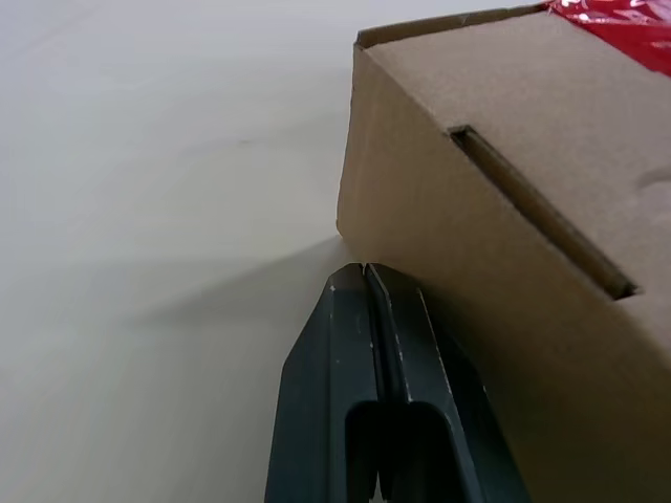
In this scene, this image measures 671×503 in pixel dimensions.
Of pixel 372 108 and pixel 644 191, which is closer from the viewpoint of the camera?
pixel 644 191

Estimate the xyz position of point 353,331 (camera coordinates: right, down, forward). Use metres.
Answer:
(0.003, 0.013, 0.066)

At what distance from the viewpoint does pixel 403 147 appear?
0.250 feet

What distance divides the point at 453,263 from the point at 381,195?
0.03m

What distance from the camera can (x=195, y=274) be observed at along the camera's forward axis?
0.386 ft

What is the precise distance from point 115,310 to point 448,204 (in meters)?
0.09

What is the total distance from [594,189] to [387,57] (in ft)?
0.14

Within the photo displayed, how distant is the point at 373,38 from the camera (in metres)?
0.08

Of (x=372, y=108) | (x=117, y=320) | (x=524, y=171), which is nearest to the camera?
(x=524, y=171)

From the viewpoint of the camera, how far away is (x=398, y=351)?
61 millimetres

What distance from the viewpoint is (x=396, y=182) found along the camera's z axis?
80 mm

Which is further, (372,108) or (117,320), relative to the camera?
(117,320)

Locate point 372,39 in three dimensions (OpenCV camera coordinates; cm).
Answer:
(0.7, -4.2, 8.1)

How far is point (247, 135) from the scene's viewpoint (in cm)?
15.4

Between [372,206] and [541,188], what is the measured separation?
1.60 inches

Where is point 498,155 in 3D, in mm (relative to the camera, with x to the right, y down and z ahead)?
(25, -15, 64)

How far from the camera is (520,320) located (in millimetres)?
62

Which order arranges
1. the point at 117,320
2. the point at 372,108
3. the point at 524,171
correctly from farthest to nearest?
the point at 117,320 > the point at 372,108 > the point at 524,171

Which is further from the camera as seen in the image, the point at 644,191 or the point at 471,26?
the point at 471,26

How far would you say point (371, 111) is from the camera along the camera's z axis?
83mm

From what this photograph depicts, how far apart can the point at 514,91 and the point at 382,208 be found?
0.109ft

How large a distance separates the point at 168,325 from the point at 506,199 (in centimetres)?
8.8

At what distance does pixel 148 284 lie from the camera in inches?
4.55
